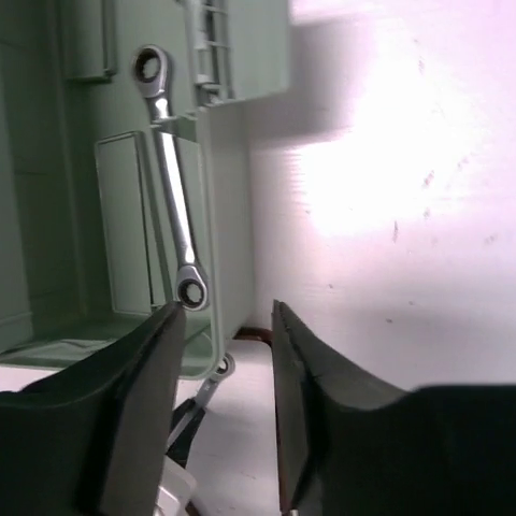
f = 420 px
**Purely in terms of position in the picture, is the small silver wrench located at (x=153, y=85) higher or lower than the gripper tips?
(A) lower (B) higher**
B

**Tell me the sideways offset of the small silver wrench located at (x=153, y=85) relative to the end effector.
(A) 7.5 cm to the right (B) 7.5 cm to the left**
B

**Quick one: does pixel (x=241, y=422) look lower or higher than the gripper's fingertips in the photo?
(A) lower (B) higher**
A

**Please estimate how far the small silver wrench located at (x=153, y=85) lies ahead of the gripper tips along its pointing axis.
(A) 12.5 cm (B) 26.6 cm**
B

